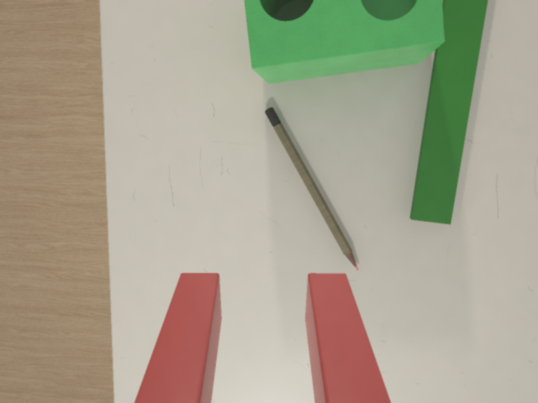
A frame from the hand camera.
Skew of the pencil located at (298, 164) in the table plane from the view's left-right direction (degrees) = 60
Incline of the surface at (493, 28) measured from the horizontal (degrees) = 0
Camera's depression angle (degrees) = 79
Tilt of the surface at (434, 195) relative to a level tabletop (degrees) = 0
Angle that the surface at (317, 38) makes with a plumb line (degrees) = 90
